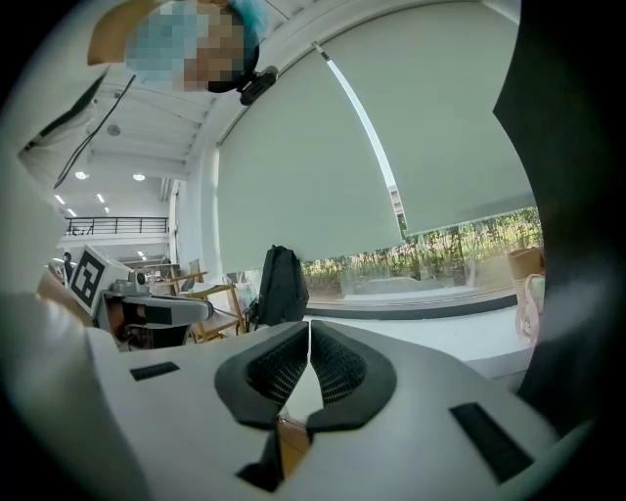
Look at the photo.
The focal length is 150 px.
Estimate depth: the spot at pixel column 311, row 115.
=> That's 0.782 m.
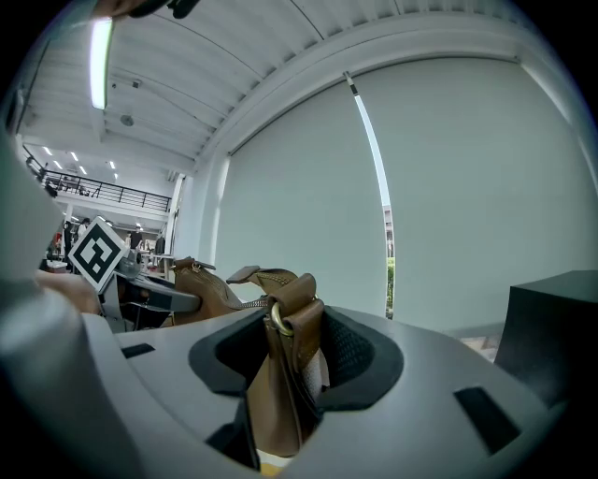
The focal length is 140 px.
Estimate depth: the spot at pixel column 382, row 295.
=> That's 0.568 m.
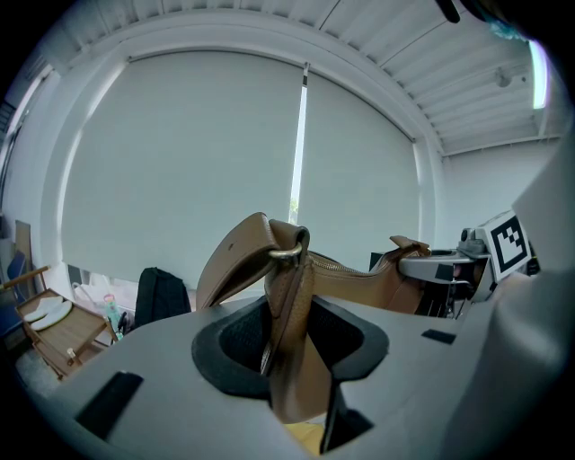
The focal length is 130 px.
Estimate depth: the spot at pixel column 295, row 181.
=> That's 0.771 m.
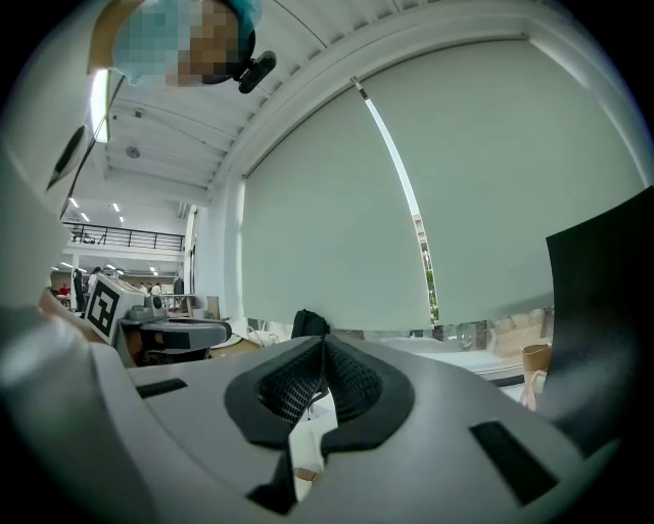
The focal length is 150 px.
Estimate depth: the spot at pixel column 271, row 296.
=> That's 1.257 m.
